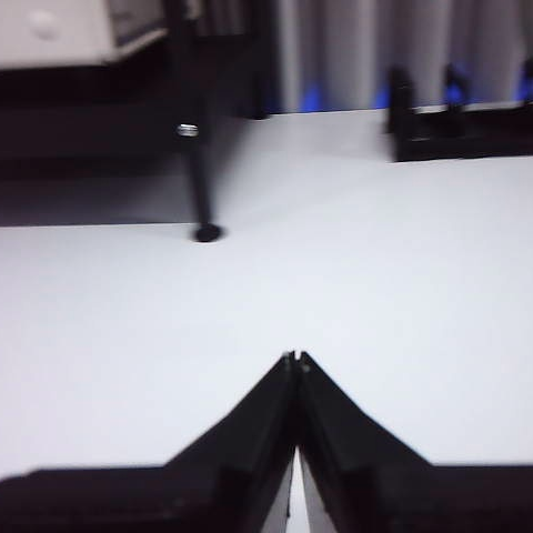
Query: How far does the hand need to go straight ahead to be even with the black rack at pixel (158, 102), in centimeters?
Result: 27.2 centimeters from the fingertips.
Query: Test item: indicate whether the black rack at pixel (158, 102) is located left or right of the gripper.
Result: Looks like left.
